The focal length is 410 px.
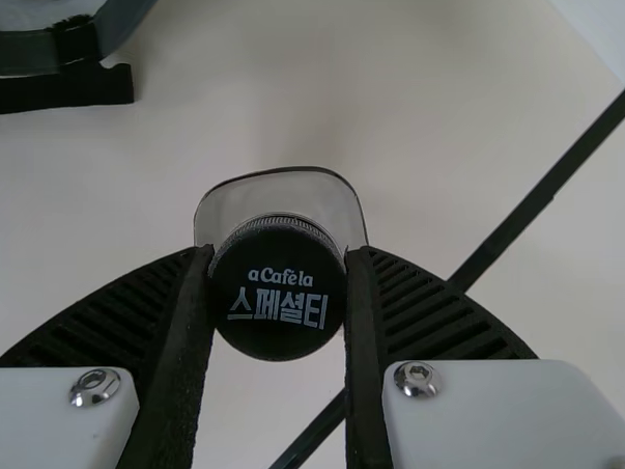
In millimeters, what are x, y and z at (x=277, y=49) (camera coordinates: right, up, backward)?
(-27, 143, -313)

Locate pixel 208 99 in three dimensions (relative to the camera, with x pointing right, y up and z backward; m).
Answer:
(-0.079, 0.103, -0.306)

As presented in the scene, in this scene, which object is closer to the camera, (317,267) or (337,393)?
(317,267)

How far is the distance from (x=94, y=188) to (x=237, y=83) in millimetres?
132

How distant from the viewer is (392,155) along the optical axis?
32.6 cm

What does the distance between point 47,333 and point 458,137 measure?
0.32 m

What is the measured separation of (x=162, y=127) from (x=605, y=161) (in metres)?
0.37

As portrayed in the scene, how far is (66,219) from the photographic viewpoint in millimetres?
294

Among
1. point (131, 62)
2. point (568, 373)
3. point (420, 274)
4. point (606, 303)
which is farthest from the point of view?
point (606, 303)

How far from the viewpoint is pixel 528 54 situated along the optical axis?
0.34 m

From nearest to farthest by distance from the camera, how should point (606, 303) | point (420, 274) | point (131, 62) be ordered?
point (420, 274) < point (131, 62) < point (606, 303)

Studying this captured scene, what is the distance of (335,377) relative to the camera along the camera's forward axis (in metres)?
0.32

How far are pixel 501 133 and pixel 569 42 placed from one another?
0.10 m

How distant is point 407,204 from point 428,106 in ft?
0.27

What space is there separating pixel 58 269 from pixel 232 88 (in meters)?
0.18

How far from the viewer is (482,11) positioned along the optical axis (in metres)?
0.34

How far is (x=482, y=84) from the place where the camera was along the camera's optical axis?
33.6 cm

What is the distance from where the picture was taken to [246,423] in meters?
0.32

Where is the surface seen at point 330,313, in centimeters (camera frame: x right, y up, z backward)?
(0.5, -2.1, -10.6)

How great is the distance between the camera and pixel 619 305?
35.8cm

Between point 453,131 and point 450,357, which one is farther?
point 453,131

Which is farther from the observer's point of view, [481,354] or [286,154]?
[286,154]

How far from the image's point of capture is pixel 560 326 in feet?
1.15
